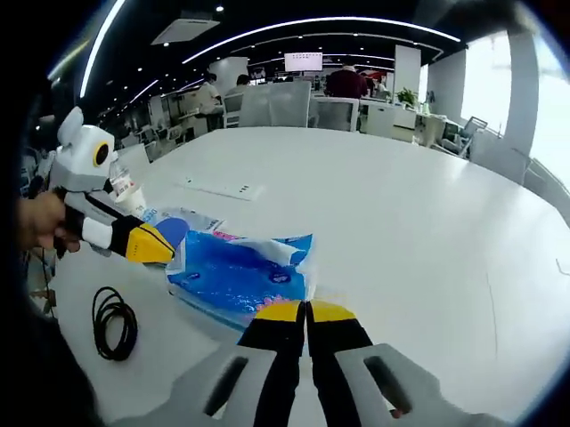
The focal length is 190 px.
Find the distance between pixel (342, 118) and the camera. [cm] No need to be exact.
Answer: Maybe 108 cm.
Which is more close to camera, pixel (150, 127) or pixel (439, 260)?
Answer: Pixel (439, 260) is the nearer one.
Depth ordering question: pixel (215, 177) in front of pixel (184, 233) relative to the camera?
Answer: No.
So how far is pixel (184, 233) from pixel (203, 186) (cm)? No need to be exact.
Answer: Best guess: 19 cm.
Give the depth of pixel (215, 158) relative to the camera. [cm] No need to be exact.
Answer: Roughly 59 cm.
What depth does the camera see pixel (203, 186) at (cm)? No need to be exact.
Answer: I'd estimate 43 cm.
